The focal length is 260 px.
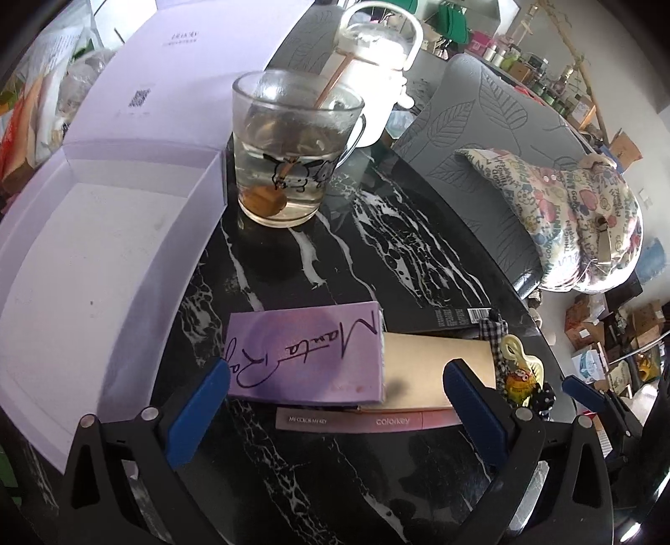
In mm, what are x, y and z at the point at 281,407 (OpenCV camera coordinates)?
(-30, 70, 131)

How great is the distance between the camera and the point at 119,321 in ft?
0.424

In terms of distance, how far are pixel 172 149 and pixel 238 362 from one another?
0.164 metres

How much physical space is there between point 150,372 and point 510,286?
35.5 cm

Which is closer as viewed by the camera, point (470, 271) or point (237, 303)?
point (237, 303)

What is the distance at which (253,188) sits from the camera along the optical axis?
167 mm

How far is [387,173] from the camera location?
288mm

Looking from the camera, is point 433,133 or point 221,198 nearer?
point 221,198

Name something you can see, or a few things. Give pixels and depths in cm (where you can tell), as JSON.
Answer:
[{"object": "white kettle", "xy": [377, 76], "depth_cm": 20.6}, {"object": "purple box", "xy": [307, 361], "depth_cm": 12.0}, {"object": "glass mug", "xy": [292, 151]}, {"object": "black marble worktop", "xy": [377, 247], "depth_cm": 22.3}, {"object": "tan box", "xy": [436, 377], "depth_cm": 13.4}, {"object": "long pink carton", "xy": [364, 420], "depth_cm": 13.7}]

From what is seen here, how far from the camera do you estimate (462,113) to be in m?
0.367

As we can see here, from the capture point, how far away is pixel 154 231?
16.8 cm

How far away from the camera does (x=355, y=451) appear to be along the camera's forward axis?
137mm

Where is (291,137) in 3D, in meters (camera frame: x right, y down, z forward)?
(-0.024, -0.082, 0.127)

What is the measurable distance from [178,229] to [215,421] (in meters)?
0.115

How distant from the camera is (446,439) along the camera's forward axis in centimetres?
15.2

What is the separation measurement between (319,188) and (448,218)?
180mm

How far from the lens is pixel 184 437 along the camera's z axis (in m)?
0.063

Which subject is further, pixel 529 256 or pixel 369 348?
pixel 529 256
